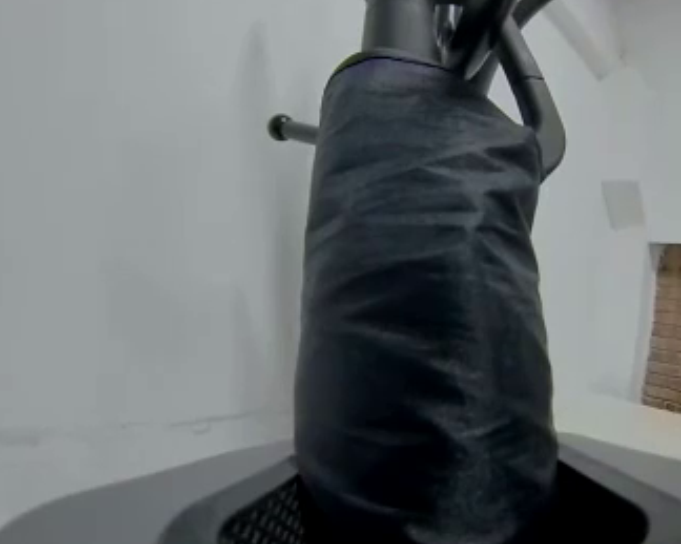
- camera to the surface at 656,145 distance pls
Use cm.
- Looks like 89.2 centimetres.
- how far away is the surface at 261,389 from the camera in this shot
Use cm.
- Around 45.2 centimetres.
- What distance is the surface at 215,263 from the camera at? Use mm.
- Maybe 420 millimetres.
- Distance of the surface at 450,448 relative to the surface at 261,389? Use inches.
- About 17.1 inches.
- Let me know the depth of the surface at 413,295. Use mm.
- 66 millimetres, roughly.
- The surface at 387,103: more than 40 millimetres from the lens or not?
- Yep
